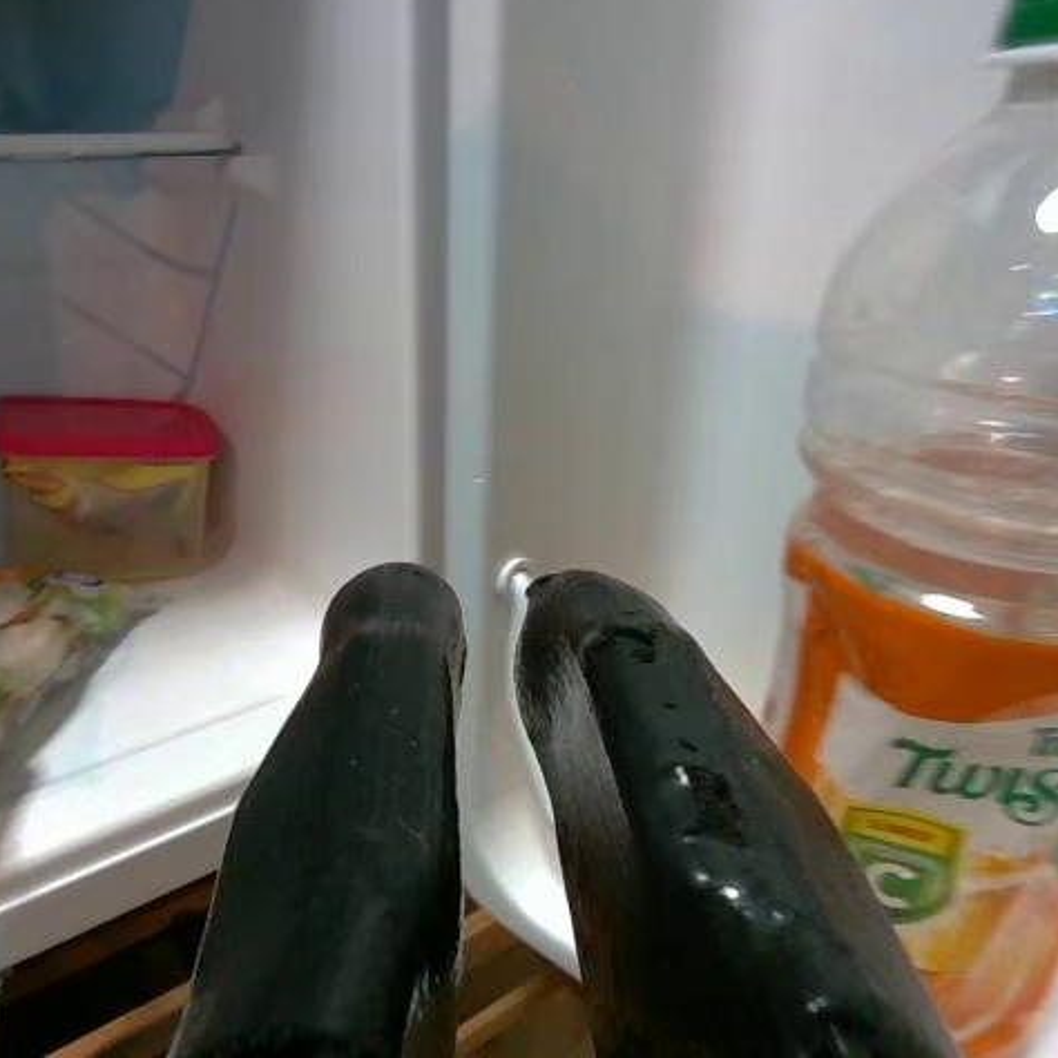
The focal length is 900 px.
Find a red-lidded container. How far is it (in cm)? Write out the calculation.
Pixel: (103, 476)
Edges: (5, 485), (206, 491)
Apparent size = sqrt((206 - 5)^2 + (491 - 485)^2) = 201 px
Actual size: about 8.9 cm
Depth = focal length * actual size / apparent size = 900 * 8.9 / 201 = 39.9 cm
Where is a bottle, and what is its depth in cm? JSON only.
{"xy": [951, 699], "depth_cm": 13.4}
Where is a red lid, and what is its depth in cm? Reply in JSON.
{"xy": [79, 427], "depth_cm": 40.9}
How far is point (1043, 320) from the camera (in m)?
0.123
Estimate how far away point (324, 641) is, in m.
0.087
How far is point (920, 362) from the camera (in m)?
0.129
